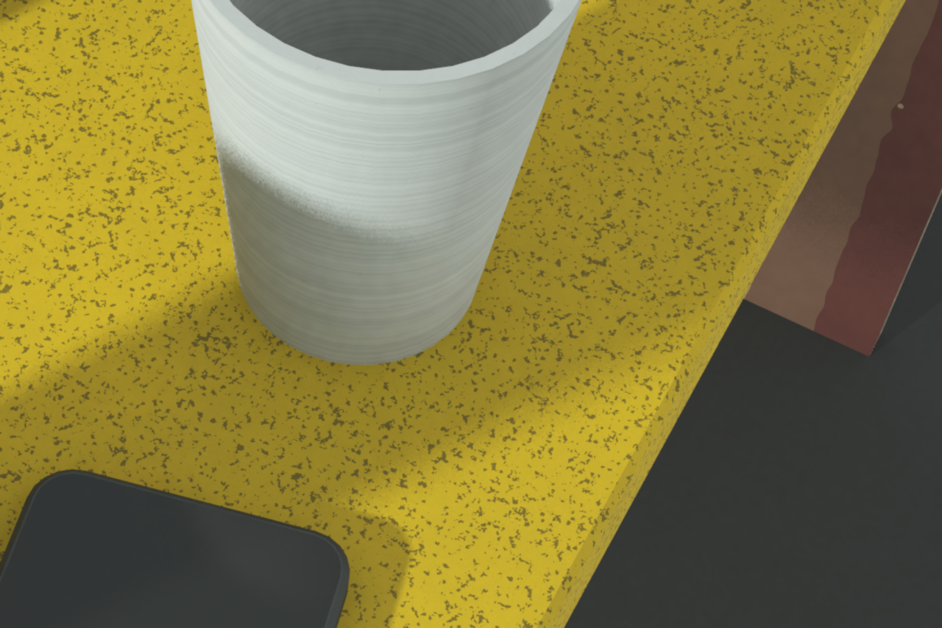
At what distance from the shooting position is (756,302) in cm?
145.5

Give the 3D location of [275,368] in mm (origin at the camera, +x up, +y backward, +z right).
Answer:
(-12, -516, -42)

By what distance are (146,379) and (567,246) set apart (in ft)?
0.33

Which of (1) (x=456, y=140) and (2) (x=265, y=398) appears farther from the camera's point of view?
(2) (x=265, y=398)

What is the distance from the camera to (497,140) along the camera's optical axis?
1.482 feet

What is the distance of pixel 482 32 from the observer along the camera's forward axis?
0.50 m

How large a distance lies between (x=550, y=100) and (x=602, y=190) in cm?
2.9

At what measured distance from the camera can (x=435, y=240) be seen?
18.73 inches

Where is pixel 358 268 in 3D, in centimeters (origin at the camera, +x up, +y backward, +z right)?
(0.9, -48.0, -2.3)

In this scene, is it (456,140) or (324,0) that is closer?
(456,140)

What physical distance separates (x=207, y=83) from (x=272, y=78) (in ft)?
0.12

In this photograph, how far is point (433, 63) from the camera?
1.687 feet

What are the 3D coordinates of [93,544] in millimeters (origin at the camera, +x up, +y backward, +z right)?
(-47, -479, -76)

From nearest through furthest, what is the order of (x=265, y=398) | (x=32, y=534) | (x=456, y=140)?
(x=456, y=140)
(x=32, y=534)
(x=265, y=398)

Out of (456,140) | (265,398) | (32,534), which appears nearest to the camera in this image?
(456,140)

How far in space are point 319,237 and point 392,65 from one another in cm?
6.2

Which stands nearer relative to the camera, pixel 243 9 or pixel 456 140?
pixel 456 140

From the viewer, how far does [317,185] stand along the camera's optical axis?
1.492ft

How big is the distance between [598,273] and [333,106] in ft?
0.41

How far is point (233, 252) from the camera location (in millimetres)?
522

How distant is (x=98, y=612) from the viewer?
0.47m

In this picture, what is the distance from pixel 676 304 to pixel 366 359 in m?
0.07

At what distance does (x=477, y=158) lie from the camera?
453 millimetres
